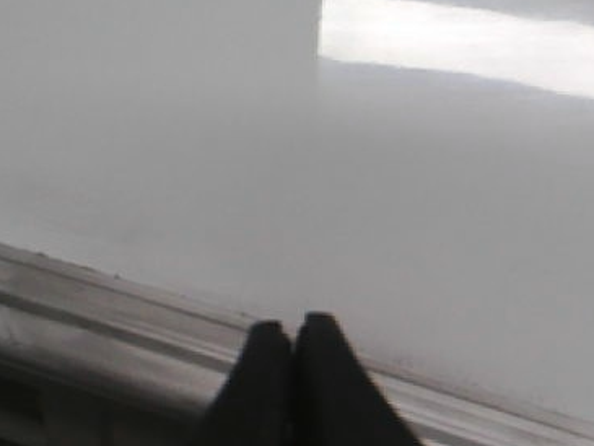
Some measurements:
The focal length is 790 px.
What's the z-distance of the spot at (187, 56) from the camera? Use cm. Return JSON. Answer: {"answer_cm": 17.2}
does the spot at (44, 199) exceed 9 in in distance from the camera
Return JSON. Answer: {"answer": false}
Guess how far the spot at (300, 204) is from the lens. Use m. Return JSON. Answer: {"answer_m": 0.164}
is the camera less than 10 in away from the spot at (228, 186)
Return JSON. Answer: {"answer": true}
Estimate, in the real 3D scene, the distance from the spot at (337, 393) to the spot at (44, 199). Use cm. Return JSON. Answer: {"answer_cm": 9.9}
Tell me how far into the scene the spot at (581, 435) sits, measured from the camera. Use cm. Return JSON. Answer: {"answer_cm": 14.7}
